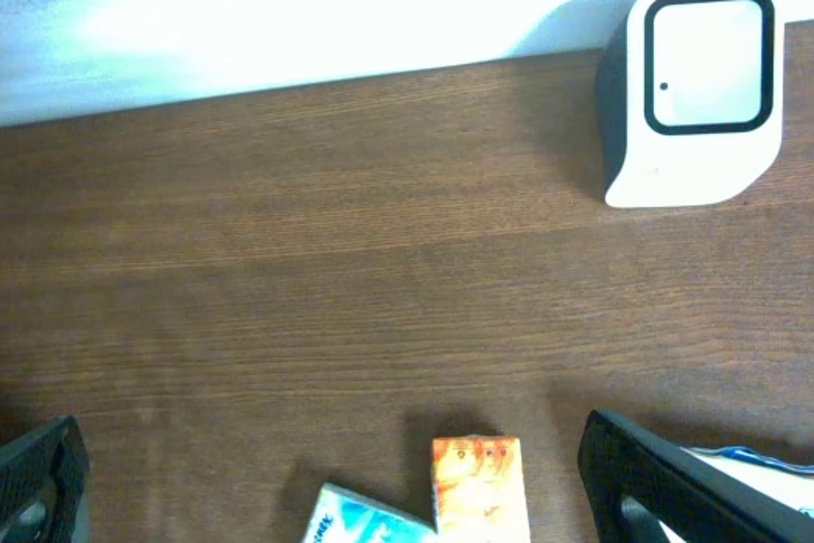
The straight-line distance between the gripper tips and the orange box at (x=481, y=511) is 9.8 in.
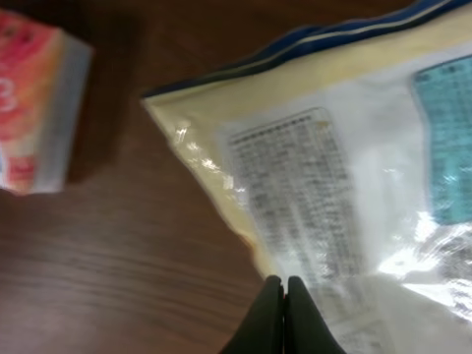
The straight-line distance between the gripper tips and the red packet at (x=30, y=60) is 5.5 in.
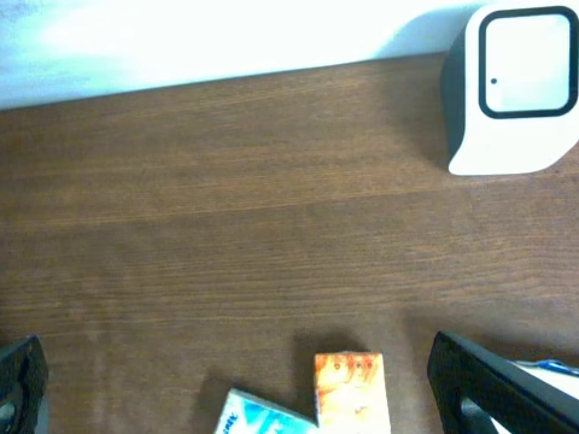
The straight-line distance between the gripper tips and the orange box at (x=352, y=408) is 9.8 in.
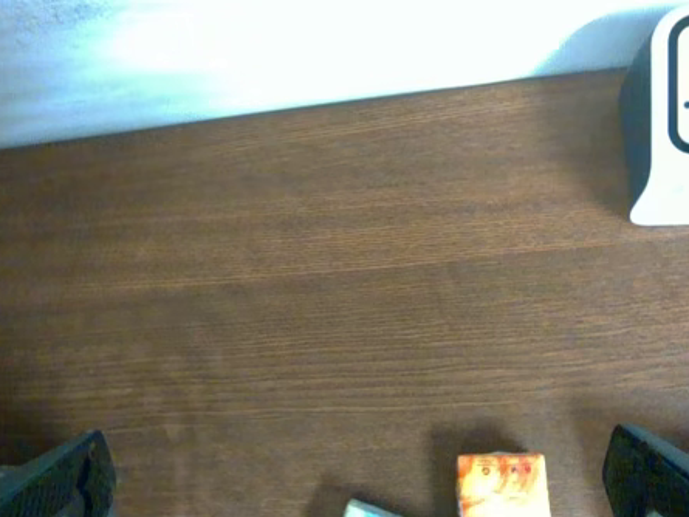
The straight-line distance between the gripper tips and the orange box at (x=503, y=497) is 9.7 in.
